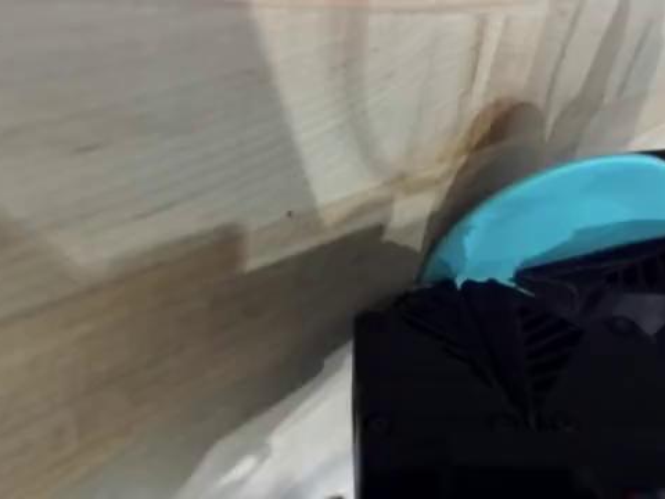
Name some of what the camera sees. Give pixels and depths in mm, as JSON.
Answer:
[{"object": "blue disc", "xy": [554, 215], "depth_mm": 190}]

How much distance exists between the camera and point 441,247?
0.619ft

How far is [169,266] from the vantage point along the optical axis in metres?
0.101

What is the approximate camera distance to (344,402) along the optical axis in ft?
0.686

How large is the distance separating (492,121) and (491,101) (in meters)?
0.010

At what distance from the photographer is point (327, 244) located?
0.140 metres

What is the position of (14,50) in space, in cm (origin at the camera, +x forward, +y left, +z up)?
(6.4, 4.0, 2.5)

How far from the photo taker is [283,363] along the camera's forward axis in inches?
6.09

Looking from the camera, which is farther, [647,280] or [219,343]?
[647,280]

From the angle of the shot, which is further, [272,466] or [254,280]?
[272,466]

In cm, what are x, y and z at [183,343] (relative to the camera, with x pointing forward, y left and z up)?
(11.6, 3.4, -2.1)

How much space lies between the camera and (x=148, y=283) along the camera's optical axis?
0.099 metres

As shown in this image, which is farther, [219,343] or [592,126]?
[592,126]

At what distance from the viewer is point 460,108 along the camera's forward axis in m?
0.161

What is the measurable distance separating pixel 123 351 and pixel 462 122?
0.123 meters

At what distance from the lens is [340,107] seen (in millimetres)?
116

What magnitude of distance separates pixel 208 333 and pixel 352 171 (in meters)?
0.055

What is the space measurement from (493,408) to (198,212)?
0.089 metres
